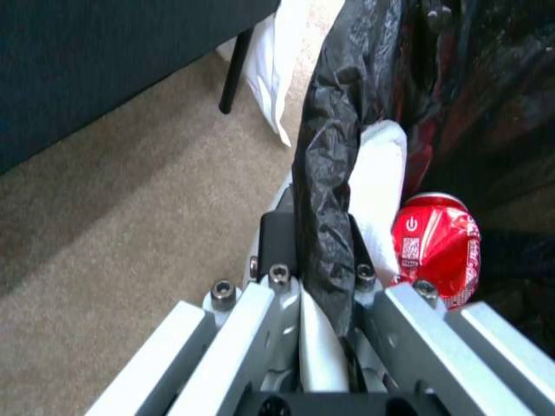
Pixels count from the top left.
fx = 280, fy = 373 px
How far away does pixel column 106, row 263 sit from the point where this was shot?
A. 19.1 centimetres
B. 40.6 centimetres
B
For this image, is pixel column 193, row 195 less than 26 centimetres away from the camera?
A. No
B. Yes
A
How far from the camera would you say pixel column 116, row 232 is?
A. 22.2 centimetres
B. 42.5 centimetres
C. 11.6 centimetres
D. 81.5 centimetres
B
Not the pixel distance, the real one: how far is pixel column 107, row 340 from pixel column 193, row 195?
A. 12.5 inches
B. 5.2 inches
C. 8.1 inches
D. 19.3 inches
C
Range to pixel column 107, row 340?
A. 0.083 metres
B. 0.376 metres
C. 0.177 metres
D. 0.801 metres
B
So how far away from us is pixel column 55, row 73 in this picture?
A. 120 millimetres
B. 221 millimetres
B
